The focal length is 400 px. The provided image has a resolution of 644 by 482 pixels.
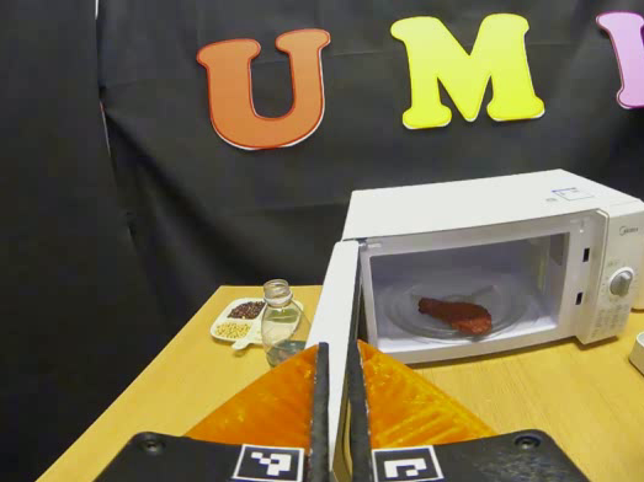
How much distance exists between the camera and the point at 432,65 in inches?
28.89

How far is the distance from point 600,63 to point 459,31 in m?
0.36

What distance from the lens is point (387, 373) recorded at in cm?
12.7

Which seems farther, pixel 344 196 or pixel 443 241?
pixel 344 196

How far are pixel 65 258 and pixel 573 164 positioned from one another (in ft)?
3.80

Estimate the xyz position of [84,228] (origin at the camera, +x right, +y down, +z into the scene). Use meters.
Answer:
(-0.519, -0.008, 0.750)

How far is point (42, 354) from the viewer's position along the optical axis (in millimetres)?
666

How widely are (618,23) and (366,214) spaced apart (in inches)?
33.77

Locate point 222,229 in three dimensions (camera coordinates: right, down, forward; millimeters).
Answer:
(-225, -25, 869)

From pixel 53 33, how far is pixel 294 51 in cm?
55.1

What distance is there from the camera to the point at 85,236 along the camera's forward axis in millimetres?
756

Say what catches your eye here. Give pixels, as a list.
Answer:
- glass plate [426,301]
- microwave door [340,338]
- small clear bottle [282,321]

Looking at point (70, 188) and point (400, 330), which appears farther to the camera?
point (70, 188)

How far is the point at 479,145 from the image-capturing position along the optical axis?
787mm

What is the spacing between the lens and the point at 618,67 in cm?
64.7

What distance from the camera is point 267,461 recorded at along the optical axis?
3.02 inches

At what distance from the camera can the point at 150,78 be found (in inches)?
29.44

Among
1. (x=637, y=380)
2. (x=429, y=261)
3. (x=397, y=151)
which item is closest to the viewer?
(x=637, y=380)
